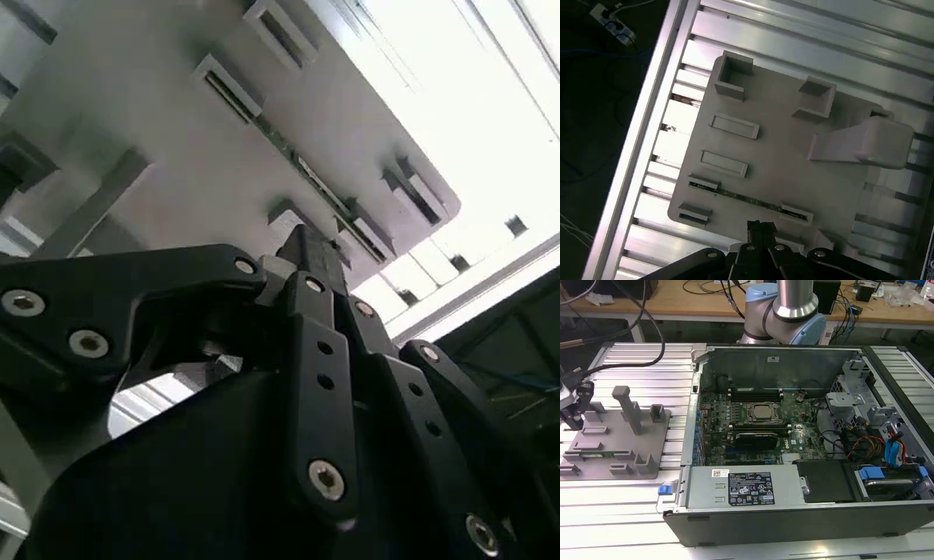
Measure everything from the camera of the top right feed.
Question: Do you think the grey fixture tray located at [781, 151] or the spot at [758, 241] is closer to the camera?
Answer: the spot at [758, 241]

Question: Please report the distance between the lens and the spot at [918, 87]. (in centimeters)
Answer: approx. 29.2 centimeters

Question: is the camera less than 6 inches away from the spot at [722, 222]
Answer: no

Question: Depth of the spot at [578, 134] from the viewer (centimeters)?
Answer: approx. 108.5 centimeters

